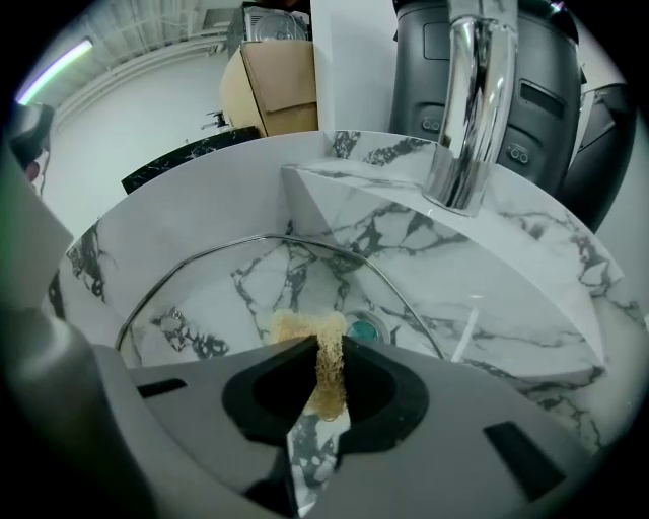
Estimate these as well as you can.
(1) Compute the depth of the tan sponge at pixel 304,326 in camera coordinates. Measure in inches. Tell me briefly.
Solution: I'd estimate 4.3 inches.
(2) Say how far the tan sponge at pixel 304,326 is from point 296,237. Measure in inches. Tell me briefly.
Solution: Best guess: 7.2 inches.
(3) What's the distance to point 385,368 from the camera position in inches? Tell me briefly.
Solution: That's 2.4 inches.
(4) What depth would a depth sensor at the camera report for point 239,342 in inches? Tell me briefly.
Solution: I'd estimate 5.9 inches.
